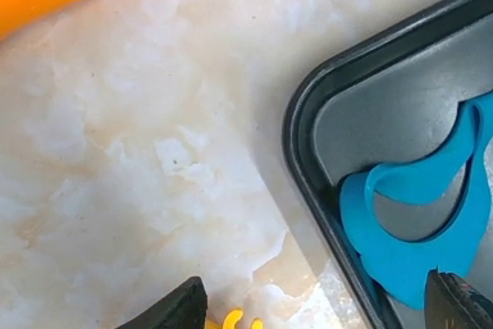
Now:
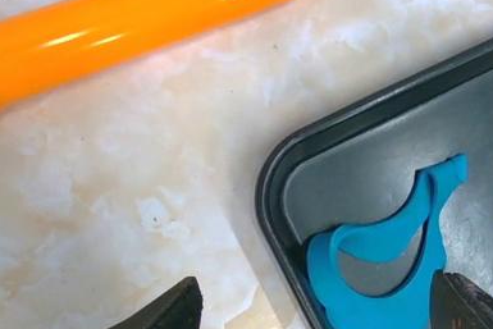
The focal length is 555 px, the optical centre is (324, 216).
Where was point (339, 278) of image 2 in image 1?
[375, 222]
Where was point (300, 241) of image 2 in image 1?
[332, 182]
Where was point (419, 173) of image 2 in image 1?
[462, 105]
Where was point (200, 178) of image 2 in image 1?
[222, 116]
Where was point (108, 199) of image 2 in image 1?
[124, 140]
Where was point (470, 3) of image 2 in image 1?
out of view
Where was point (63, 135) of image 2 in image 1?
[71, 71]
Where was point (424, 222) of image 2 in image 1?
[468, 159]
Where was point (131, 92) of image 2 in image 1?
[142, 21]
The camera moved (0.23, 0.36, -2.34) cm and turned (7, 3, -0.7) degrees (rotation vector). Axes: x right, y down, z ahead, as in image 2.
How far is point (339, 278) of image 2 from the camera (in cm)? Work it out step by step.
Match in image 1: (375, 222)
Lens distortion: small
With the camera's turn undone = (375, 222) rotated by (-7, -3, 0.7) degrees = (346, 291)
Parallax in y = 291 - 278 = 13 px
Pixels from centre = 291 - 216 = 75 px
Depth = (focal length * move down - pixels from centre * move ahead) / parallax = (555 * 0.36 - 75 * (-2.34)) / 13 = (199.8 - (-175.5)) / 13 = 375.3 / 13 = 28.9 cm
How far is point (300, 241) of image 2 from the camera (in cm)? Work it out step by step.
Match in image 1: (332, 182)
Lens distortion: small
With the camera's turn undone = (332, 182) rotated by (-7, -3, 0.7) degrees = (303, 250)
Parallax in y = 250 - 241 = 9 px, too small to triangulate
Estimated depth: about 29.6 cm
